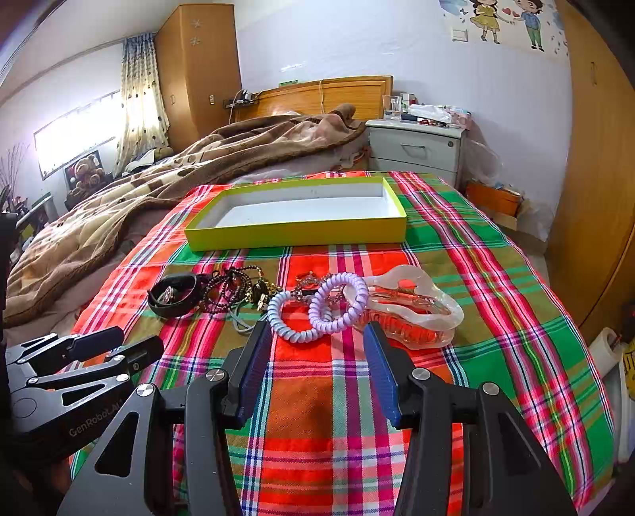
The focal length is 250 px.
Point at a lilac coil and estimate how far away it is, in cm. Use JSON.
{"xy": [320, 323], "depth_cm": 17.3}
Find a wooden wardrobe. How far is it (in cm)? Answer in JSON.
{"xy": [201, 76], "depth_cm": 142.1}
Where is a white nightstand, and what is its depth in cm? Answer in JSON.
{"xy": [400, 145], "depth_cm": 85.6}
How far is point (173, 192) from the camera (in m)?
0.570
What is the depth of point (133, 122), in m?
1.613
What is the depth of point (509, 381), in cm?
12.2
